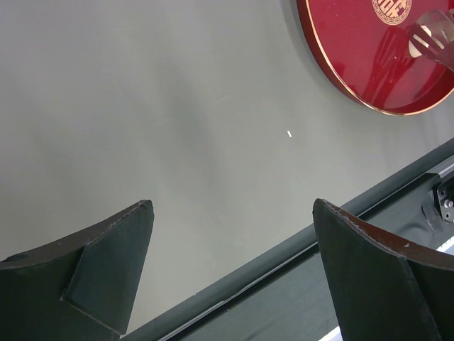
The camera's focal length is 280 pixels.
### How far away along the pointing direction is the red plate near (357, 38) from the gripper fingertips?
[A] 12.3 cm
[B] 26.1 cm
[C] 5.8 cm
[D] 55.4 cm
[B]

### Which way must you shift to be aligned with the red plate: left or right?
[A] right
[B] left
[A]

